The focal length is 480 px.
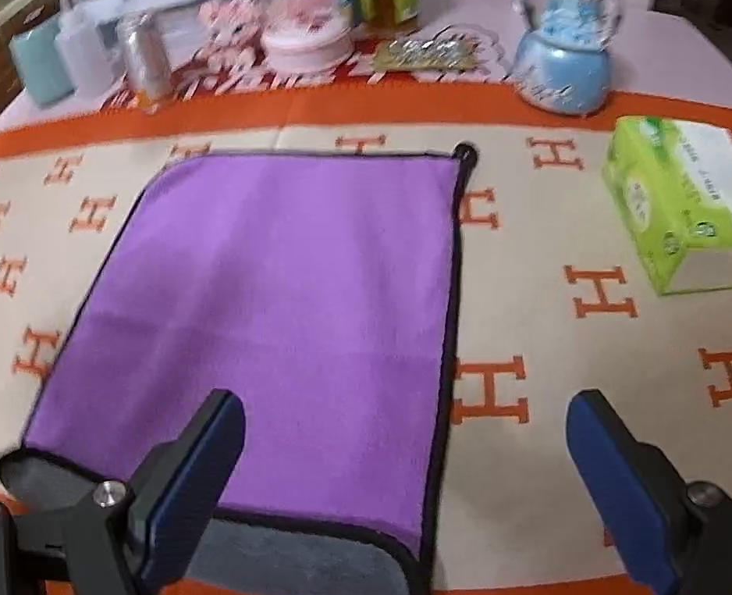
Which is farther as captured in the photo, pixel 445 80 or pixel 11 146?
pixel 11 146

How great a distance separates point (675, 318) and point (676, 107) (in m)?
0.294

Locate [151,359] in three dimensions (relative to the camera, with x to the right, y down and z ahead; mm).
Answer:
(-149, 44, 305)

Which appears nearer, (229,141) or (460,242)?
(460,242)

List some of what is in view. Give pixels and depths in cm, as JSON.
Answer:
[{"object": "can", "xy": [147, 58], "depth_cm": 44.3}, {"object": "snow globe", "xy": [568, 47], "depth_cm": 36.2}, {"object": "green tissue box", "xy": [689, 211], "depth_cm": 26.1}]

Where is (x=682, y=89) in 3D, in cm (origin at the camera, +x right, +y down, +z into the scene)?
(37.8, -24.7, 44.1)

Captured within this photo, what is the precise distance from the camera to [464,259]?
0.332 meters

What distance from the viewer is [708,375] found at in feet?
0.847

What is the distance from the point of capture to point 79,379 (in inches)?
11.85

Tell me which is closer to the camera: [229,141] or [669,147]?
[669,147]

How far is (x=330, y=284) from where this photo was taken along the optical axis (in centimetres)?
32.5

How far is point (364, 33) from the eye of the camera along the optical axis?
1.794 ft

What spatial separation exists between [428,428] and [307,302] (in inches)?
4.58

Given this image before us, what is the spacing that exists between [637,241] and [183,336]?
1.104 ft

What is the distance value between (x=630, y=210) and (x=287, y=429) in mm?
289

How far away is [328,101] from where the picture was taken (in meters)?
0.461

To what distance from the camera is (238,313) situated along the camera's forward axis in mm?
319

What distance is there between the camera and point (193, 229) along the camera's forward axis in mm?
367
